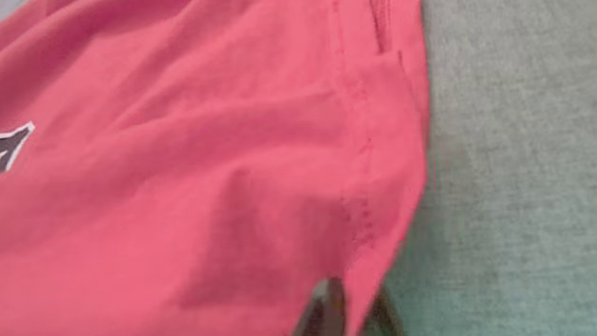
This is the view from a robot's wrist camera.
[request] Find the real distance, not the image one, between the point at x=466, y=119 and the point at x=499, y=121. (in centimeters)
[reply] The distance separating the point at x=466, y=119 and the point at x=499, y=121 is roughly 0.8 cm.
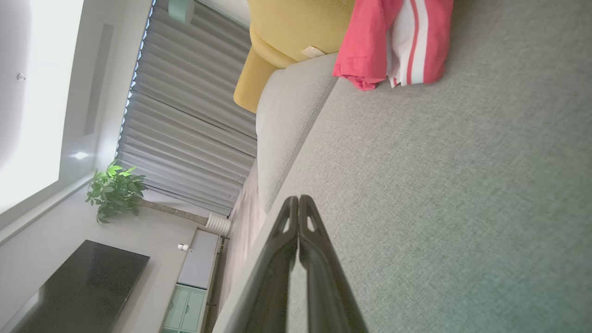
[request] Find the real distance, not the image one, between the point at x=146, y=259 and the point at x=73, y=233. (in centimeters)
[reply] The distance separating the point at x=146, y=259 and the point at x=73, y=233 is roughly 88.5 cm.
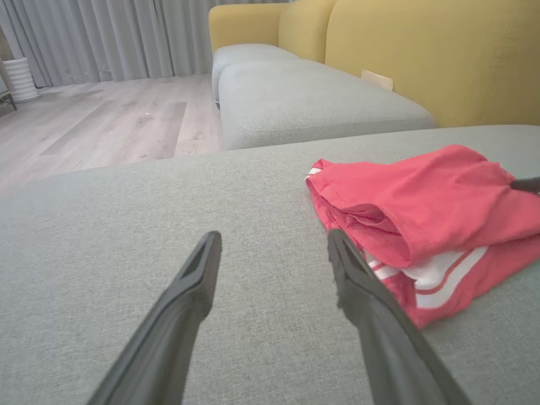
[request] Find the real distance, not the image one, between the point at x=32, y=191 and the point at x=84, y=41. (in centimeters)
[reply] The distance separating the point at x=32, y=191 and the point at x=84, y=41 is roughly 371.1 cm.
